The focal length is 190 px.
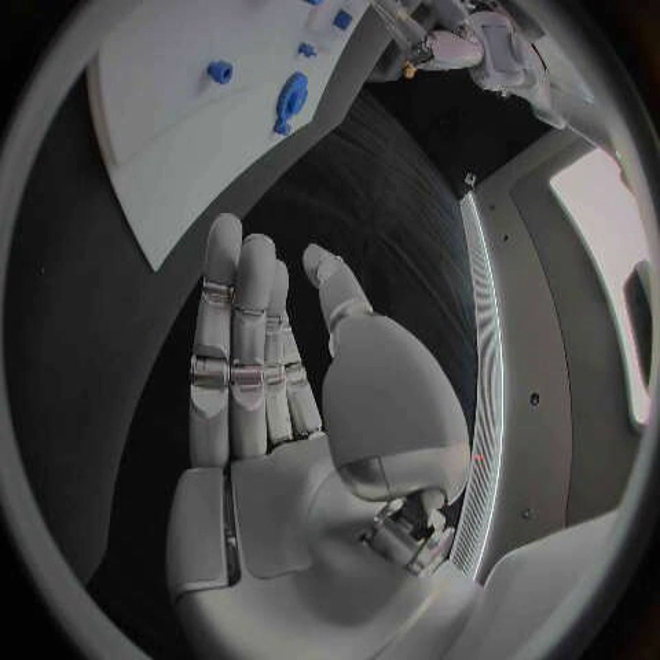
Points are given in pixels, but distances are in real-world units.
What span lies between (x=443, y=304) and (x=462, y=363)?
1.348ft

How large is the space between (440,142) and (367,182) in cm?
169.1

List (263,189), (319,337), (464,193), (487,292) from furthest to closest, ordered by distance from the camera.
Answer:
(464,193)
(487,292)
(319,337)
(263,189)

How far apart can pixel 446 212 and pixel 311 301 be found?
1.856 metres

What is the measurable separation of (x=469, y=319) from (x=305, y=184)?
159.4cm

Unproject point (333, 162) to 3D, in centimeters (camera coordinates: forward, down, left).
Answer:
(93.5, -77.9, -4.9)

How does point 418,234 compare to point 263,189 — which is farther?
point 418,234

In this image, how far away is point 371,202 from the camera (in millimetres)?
1009

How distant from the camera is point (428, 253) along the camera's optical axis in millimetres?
1210

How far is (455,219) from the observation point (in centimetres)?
174.5

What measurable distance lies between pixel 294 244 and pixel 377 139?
128.7cm

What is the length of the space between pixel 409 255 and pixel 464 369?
835mm

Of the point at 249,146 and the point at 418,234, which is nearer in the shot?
the point at 249,146

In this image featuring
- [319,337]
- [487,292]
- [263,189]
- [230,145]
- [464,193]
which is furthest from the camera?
[464,193]

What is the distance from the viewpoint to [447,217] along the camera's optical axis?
160.1 cm

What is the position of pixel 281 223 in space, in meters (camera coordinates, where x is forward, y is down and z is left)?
(0.720, -0.351, 0.182)

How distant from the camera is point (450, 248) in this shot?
1.459 metres

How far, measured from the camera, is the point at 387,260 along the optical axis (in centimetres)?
96.5

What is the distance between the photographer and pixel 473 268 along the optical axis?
163.2 cm

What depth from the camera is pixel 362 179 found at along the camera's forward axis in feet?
3.336

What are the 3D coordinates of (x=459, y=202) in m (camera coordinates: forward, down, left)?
(2.008, -1.428, -1.905)

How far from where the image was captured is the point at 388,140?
1354 millimetres

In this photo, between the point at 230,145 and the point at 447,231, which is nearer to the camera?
the point at 230,145
